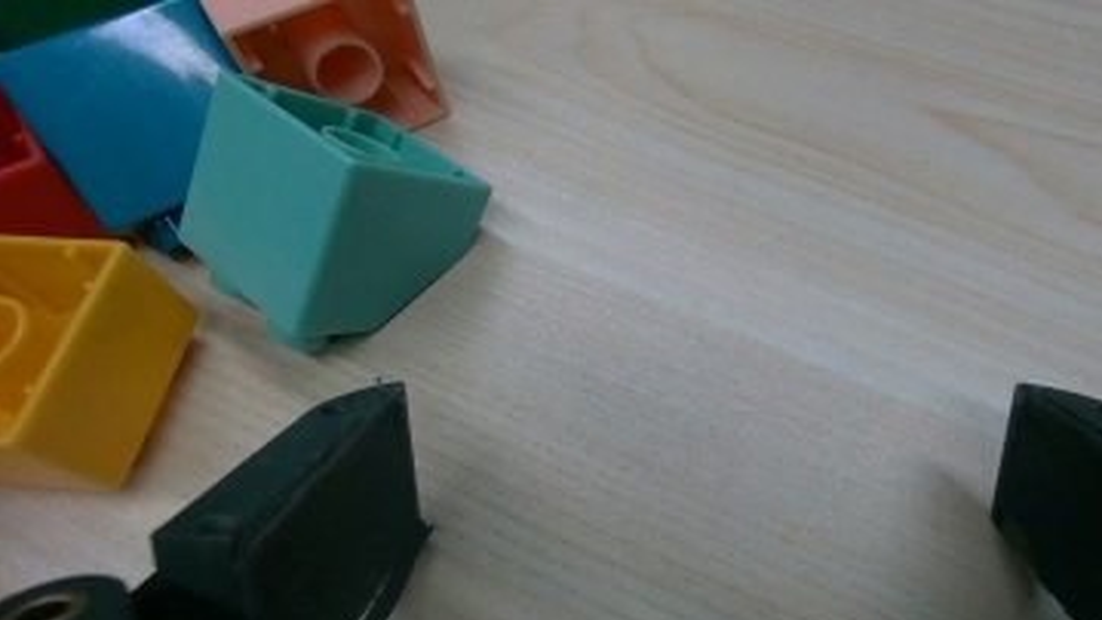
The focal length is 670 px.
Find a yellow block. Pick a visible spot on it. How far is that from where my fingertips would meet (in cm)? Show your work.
Where the fingertips would meet: pixel (699, 406), depth ≈ 11.2 cm
Yellow block: pixel (93, 314), depth ≈ 9.1 cm
Ahead = object depth - fingertip depth = 9.1 - 11.2 = -2.1 cm
Right of the fingertips ≈ -8.5 cm
Down from the fingertips ≈ -1.4 cm
Total distance = √(ahead² + right² + down²) = √((-2.1)² + (-8.5)² + (-1.4)²) = 8.9 cm
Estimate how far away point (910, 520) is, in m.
0.100
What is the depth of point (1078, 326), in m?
0.116
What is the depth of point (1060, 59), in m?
0.149
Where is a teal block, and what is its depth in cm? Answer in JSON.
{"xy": [333, 213], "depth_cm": 9.4}
